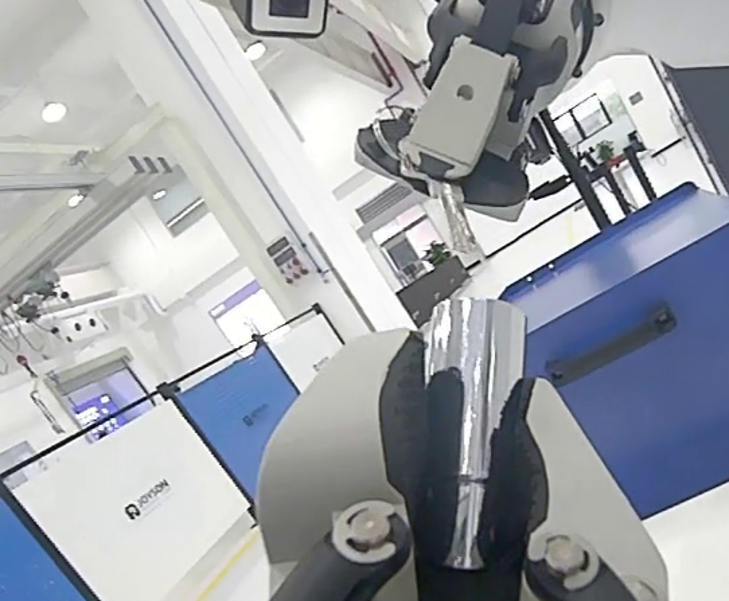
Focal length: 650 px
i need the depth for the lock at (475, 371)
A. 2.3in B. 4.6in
B
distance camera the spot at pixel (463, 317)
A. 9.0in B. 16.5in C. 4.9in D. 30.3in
C
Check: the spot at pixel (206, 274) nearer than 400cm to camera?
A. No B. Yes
A
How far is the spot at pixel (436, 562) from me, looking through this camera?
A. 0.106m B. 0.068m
A
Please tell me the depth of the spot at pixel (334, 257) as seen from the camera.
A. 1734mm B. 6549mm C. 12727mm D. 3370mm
B
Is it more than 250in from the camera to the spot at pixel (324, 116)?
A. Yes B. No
A
